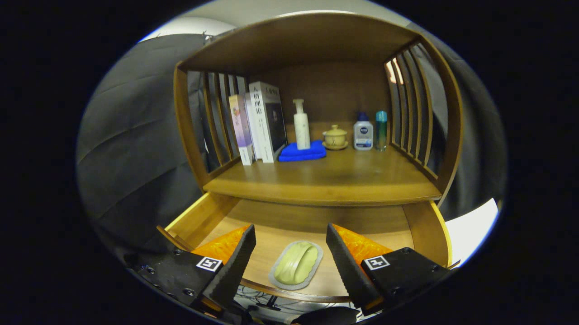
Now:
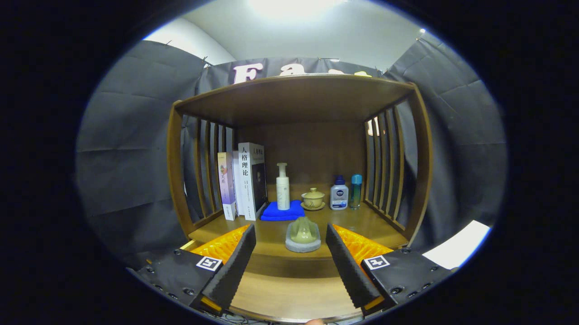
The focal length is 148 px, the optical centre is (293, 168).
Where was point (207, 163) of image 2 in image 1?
[220, 111]
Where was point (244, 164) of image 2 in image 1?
[257, 103]
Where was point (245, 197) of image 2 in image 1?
[261, 137]
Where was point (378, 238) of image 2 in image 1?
[407, 185]
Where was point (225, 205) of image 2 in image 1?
[241, 148]
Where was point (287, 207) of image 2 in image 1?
[307, 146]
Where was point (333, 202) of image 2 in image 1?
[357, 140]
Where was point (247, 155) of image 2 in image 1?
[259, 93]
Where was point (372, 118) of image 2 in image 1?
[391, 59]
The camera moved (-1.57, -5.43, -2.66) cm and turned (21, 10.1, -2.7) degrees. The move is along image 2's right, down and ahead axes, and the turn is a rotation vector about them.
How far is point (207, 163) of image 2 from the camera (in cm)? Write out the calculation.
In image 1: (220, 111)
Lens distortion: too large to triangulate
Depth by eye ≈ 39.8 cm
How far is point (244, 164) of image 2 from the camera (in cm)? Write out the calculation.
In image 1: (257, 103)
Lens distortion: too large to triangulate
Depth by eye ≈ 40.4 cm
